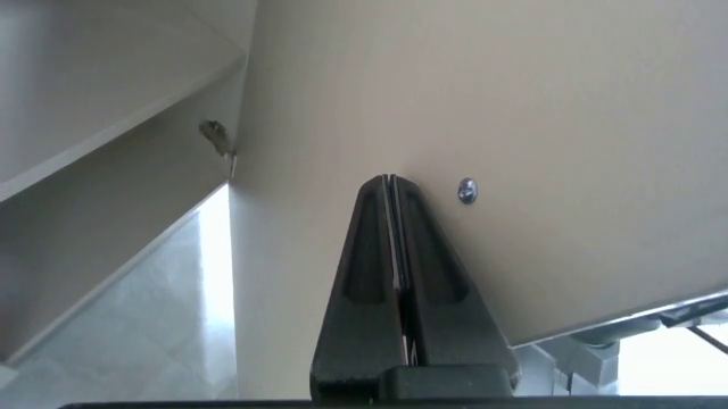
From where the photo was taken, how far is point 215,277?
27.54 inches

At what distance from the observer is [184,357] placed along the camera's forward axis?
2.027 feet

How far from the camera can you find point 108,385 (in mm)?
557

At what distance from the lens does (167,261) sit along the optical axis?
0.670 meters

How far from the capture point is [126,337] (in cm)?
59.3

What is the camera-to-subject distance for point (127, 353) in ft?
1.917

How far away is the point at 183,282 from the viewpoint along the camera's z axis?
2.191 ft

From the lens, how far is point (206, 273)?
695 millimetres

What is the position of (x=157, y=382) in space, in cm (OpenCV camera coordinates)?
(-33.0, 27.6, 58.6)

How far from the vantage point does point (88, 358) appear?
0.559 metres
